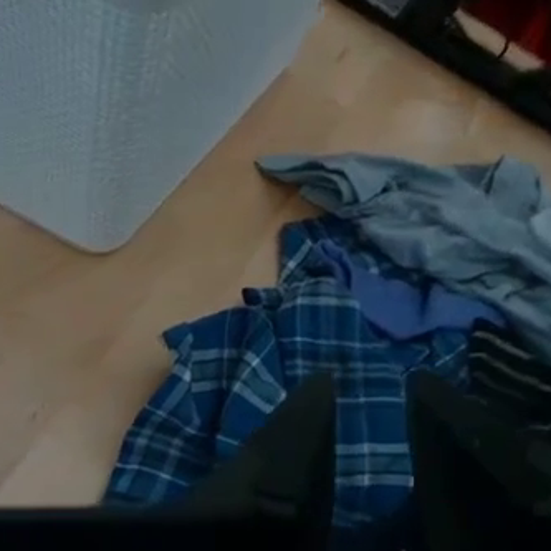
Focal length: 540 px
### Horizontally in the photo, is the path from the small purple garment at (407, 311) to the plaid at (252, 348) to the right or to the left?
left

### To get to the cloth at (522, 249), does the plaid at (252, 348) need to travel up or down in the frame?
up

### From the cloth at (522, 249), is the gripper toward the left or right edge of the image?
left

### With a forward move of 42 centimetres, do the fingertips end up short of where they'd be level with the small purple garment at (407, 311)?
no

